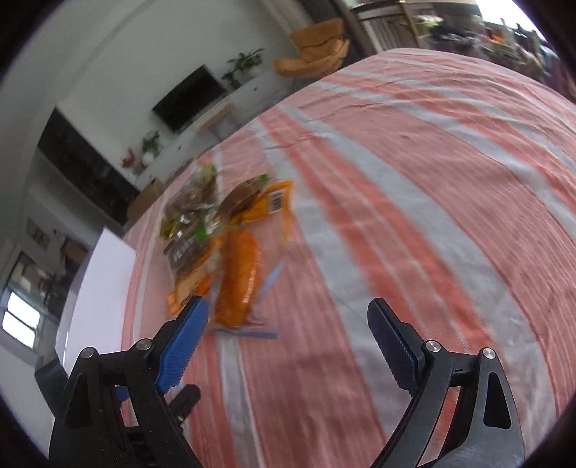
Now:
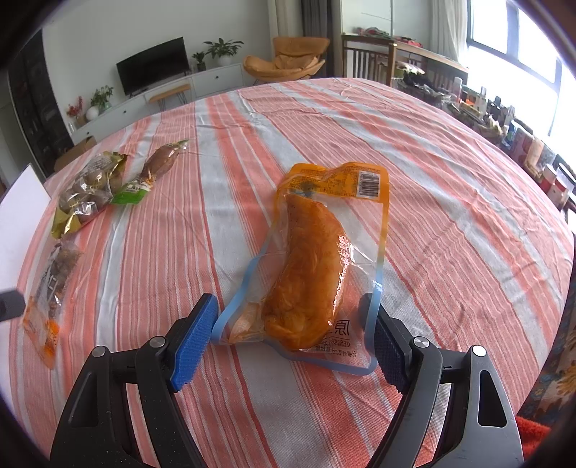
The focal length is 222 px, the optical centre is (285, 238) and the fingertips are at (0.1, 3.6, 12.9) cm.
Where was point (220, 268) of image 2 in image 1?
[334, 294]
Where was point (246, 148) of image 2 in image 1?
[322, 162]
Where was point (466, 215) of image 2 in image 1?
[543, 182]
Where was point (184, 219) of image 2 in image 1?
[286, 251]
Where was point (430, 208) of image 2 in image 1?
[510, 184]
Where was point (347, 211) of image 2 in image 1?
[438, 210]
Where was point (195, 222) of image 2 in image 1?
[298, 253]
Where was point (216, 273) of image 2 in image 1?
[331, 300]
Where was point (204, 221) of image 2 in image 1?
[306, 250]
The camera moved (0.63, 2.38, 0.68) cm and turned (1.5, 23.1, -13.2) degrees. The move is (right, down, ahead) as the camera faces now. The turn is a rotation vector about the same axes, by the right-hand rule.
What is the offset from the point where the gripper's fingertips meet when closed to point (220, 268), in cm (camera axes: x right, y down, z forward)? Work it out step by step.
In image 1: (334, 294)
Lens distortion: small
Without the rotation = (334, 294) rotated by (-1.5, -23.1, 13.2) degrees = (229, 300)
Disparity in y = 300 − 268 = 32 px
Pixels from centre = 300 − 238 = 62 px
Depth = (focal length × move down − pixels from centre × move ahead) / disparity = (222 × 2.38 − 62 × 0.68) / 32 = (528.36 − 42.16) / 32 = 486.2 / 32 = 15.2 cm
Right of the camera ≈ -4.6 cm
Down from the camera ≈ 2.1 cm
Offset = (right, down, depth) − fingertips = (-4.6, 2.1, 15.2) − (0.1, 3.6, 12.9) = (-4.7, -1.5, 2.3) cm
Between the fingers? no
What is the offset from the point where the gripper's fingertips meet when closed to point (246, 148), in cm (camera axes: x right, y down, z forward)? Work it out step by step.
In image 1: (322, 162)
Lens distortion: too large to triangulate
Depth ≈ 24.5 cm
Right of the camera ≈ -4.6 cm
Down from the camera ≈ -10.6 cm
Offset = (right, down, depth) − fingertips = (-4.6, -10.6, 24.5) − (0.1, 3.6, 12.9) = (-4.7, -14.2, 11.6) cm
Between the fingers? no
